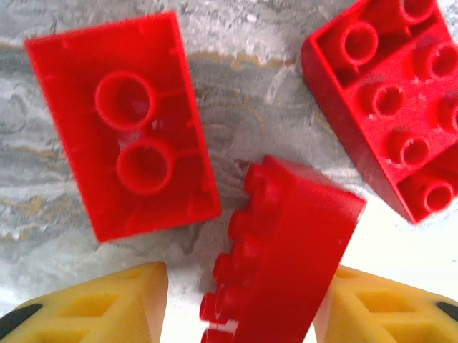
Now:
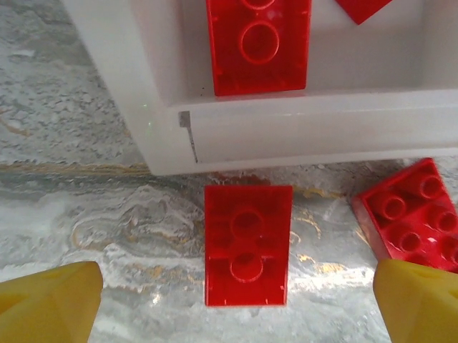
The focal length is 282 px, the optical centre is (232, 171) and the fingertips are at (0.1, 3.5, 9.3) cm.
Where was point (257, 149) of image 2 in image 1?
out of view
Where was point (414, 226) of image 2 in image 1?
[394, 77]
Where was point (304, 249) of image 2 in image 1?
[244, 151]
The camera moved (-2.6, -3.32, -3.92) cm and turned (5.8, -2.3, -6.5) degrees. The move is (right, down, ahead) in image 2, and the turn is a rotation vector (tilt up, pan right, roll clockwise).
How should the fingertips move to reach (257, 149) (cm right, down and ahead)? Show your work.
In image 1: out of view, so can't triangulate
Depth ≈ 8.4 cm
Right of the camera = (x − centre x) × depth / focal length = (257 − 232) × 8.4 / 282 = 0.7 cm
Down from the camera = (y − centre y) × depth / focal length = (149 − 171) × 8.4 / 282 = -0.7 cm
Offset = (right, down, depth) − fingertips = (0.7, -0.7, 8.4) − (0.1, 3.5, 9.3) = (0.6, -4.2, -0.9) cm
Is that point where the fingertips would close? no
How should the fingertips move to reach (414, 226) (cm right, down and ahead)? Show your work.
In image 1: (394, 77)
Lens distortion: small
Without the rotation = (394, 77) rotated by (-5.8, 2.3, 6.5) degrees = (413, 125)
Disparity in y = 125 − 226 = -101 px
Pixels from centre = 125 − 171 = -46 px
Depth = (focal length × move down − pixels from centre × move ahead) / disparity = (282 × (-3.32) − (-46) × (-3.92)) / (-101) = (-936.24 − 180.32) / (-101) = -1116.56 / (-101) = 11.1 cm
Right of the camera = (x − centre x) × depth / focal length = (414 − 232) × 11.1 / 282 = 7.2 cm
Down from the camera = (y − centre y) × depth / focal length = (226 − 171) × 11.1 / 282 = 2.2 cm
Offset = (right, down, depth) − fingertips = (7.2, 2.2, 11.1) − (0.1, 3.5, 9.3) = (7.1, -1.3, 1.8) cm
Is that point where the fingertips would close? no
